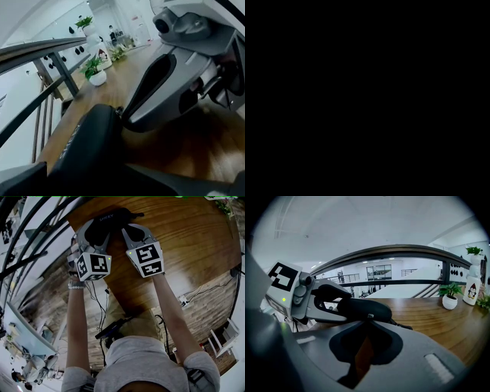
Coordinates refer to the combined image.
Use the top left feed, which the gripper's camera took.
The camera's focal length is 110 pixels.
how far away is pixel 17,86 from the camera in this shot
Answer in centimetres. The camera is separated from pixel 17,86 by 153 cm.
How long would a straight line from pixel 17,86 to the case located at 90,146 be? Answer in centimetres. Measured in 3D, the distance from pixel 17,86 to the case located at 90,146 is 236 cm.
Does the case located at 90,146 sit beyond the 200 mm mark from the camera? No
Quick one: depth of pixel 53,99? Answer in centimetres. Pixel 53,99 appears at a camera distance of 233 cm.
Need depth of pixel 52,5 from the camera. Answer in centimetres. The distance between the lens and pixel 52,5 is 245 cm.
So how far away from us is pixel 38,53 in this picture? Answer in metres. From the lens, pixel 38,53 is about 0.42 m away.
